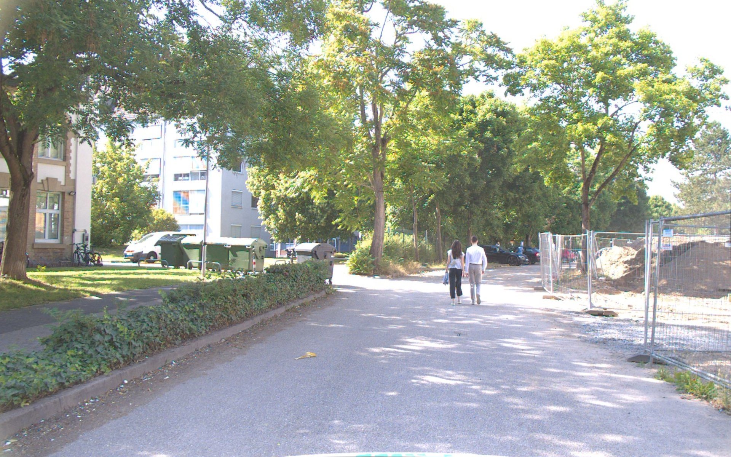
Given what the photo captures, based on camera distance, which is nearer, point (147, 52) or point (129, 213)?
point (147, 52)

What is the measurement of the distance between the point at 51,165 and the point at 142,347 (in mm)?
24617

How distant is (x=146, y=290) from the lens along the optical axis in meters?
14.9

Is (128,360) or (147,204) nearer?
(128,360)

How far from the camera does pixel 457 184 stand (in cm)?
3667

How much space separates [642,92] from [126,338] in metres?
21.2

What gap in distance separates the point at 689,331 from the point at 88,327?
11.2 m

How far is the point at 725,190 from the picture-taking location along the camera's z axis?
75.3 meters

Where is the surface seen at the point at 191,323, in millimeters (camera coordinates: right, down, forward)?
(-2434, 1273, 8326)

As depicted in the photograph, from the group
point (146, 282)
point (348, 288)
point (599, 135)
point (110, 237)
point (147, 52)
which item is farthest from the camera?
point (110, 237)

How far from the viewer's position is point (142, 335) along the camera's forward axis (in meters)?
6.88

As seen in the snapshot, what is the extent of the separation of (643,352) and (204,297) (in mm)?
6405

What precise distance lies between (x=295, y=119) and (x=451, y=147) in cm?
1537

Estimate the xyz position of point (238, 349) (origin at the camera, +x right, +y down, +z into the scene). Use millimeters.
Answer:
(-1830, 1625, 8448)

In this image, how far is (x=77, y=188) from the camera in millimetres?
28843

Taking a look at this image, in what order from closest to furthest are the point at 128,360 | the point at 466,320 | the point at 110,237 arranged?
the point at 128,360
the point at 466,320
the point at 110,237

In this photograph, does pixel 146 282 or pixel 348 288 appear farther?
pixel 348 288

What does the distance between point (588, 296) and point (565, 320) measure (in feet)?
19.6

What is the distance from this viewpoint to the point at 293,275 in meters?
14.0

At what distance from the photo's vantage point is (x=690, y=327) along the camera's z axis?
525 inches

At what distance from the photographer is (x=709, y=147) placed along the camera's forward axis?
257ft

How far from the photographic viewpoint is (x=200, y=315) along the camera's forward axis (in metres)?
8.68

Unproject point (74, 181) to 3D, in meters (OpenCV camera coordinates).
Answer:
(-13.94, -1.93, 28.80)
